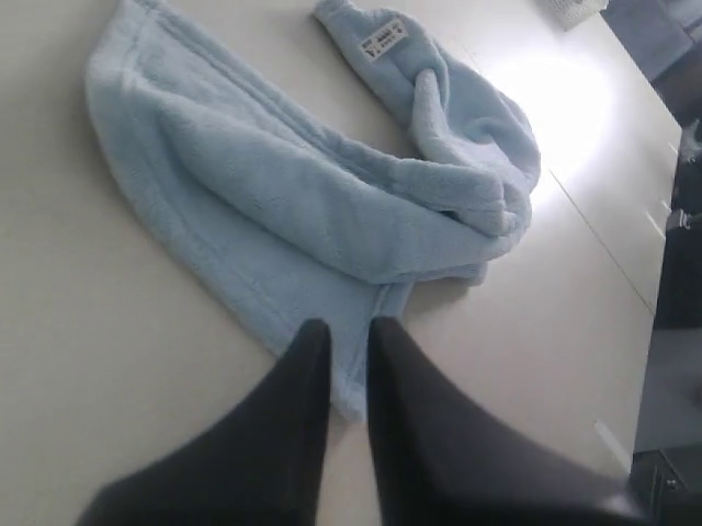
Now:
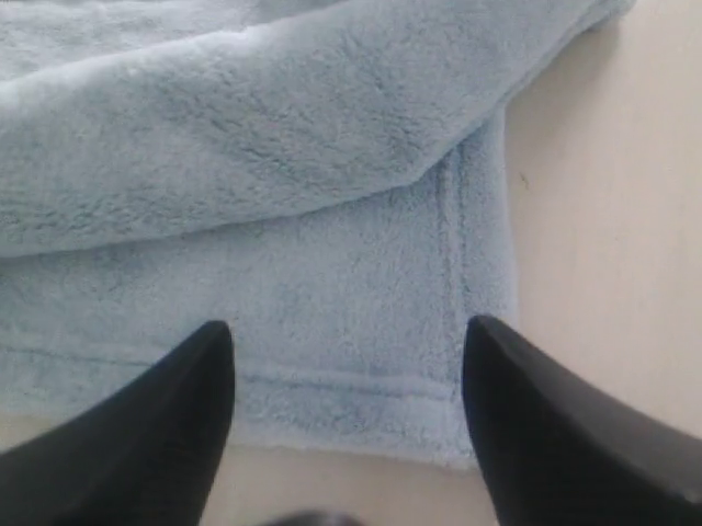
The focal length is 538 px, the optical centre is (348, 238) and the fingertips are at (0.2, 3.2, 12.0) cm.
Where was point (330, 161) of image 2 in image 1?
[358, 248]
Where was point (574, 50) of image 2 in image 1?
[446, 284]
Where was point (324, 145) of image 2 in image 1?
[362, 240]
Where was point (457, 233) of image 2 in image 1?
[375, 317]
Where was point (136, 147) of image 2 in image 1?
[301, 193]
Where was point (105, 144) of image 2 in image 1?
[289, 183]
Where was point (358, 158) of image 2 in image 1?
[365, 255]
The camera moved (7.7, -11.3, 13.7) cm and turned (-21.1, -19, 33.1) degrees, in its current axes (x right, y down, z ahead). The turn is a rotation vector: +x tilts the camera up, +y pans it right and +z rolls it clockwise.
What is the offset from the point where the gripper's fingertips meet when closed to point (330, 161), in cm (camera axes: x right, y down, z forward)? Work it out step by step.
Same point in image 1: (358, 248)
Lens distortion: small
With the camera's turn undone = (358, 248) rotated by (21.1, 19, -33.1) degrees = (485, -18)
Disparity in y = -18 − 161 = -179 px
Pixels from centre = -18 − 238 = -256 px
Depth = (focal length × move down − pixels from centre × move ahead) / disparity = (538 × (-11.3) − (-256) × 13.7) / (-179) = (-6079.4 − (-3507.2)) / (-179) = -2572.2 / (-179) = 14.4 cm
Right of the camera = (x − centre x) × depth / focal length = (330 − 348) × 14.4 / 538 = -0.5 cm
Down from the camera = (y − centre y) × depth / focal length = (161 − 238) × 14.4 / 538 = -2.1 cm
From the fingertips = (right, down, depth) − fingertips = (-0.5, -2.1, 14.4) − (0.2, 3.2, 12.0) = (-0.7, -5.3, 2.4) cm
Between the fingers? no
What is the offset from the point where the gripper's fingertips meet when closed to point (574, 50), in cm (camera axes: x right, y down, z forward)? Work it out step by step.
Same point in image 1: (446, 284)
Lens distortion: small
With the camera's turn undone = (446, 284) rotated by (21.1, 19, -33.1) degrees = (602, -49)
Disparity in y = -49 − 50 = -99 px
Pixels from centre = -49 − 238 = -287 px
Depth = (focal length × move down − pixels from centre × move ahead) / disparity = (538 × (-11.3) − (-287) × 13.7) / (-99) = (-6079.4 − (-3931.9)) / (-99) = -2147.5 / (-99) = 21.7 cm
Right of the camera = (x − centre x) × depth / focal length = (574 − 348) × 21.7 / 538 = 9.1 cm
Down from the camera = (y − centre y) × depth / focal length = (50 − 238) × 21.7 / 538 = -7.6 cm
From the fingertips = (right, down, depth) − fingertips = (9.1, -7.6, 21.7) − (0.2, 3.2, 12.0) = (8.9, -10.8, 9.7) cm
Between the fingers? no
